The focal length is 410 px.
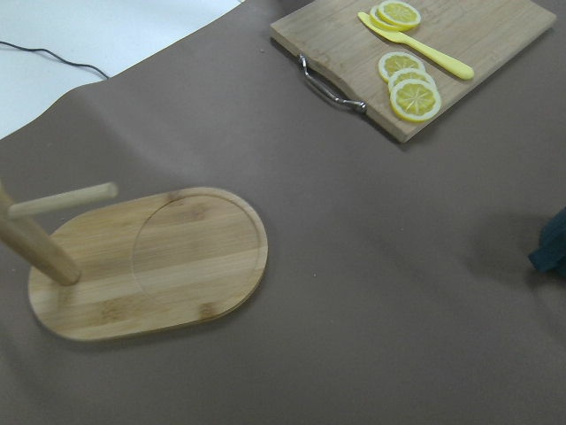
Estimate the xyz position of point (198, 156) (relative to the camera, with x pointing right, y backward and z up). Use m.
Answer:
(-0.094, -0.456, 0.065)

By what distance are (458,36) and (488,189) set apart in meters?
0.225

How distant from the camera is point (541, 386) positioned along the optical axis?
1.144ft

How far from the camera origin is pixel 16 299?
0.374m

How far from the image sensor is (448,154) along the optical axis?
466 mm

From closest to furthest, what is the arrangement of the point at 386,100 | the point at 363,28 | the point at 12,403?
the point at 12,403
the point at 386,100
the point at 363,28

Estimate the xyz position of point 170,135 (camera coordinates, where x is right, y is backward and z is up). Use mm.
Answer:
(-129, -470, 91)

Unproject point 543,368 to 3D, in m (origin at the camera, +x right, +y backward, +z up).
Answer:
(0.226, -0.355, -0.134)

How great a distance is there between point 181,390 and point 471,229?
0.316 meters

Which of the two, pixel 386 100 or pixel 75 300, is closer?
pixel 75 300

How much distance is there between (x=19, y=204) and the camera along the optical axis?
0.270 meters

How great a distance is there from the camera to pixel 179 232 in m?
0.402

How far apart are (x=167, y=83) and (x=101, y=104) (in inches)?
3.23

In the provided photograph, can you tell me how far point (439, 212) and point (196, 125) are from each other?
0.940 ft

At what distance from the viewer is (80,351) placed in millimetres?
354

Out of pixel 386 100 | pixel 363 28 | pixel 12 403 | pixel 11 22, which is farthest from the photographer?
pixel 11 22

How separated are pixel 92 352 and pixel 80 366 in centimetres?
1.4

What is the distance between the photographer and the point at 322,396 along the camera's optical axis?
341 mm

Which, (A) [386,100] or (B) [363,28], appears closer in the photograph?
(A) [386,100]

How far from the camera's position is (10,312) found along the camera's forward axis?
1.207 ft

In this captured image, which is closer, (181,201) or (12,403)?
(12,403)

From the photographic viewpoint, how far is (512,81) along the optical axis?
0.525 m

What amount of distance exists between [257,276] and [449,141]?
0.274 metres
